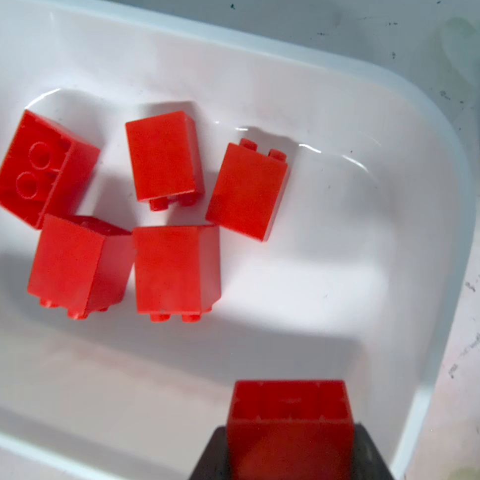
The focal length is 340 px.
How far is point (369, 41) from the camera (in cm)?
17.4
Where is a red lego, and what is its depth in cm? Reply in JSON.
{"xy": [47, 164], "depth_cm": 16.8}
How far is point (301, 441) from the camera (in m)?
0.082
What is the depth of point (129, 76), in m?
0.169
